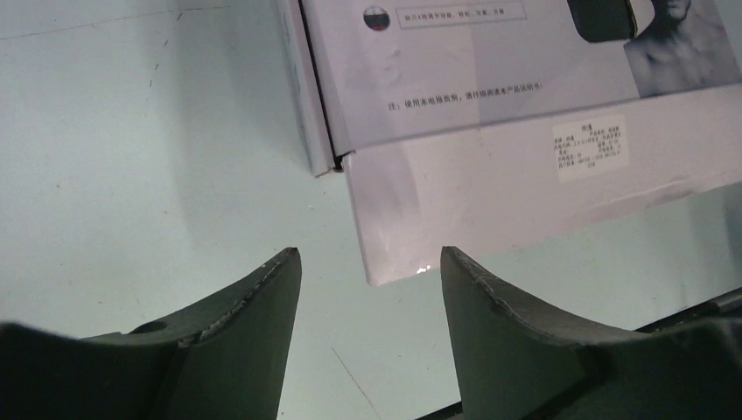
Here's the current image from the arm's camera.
Q: Based on this wrist cam shot, is the box at <519, 118> left of where the TCP is now? (Y/N)
A: N
Q: How far does the arm still need to advance before the fingertips are even with the box at <519, 118>?
A: Approximately 6.8 cm.
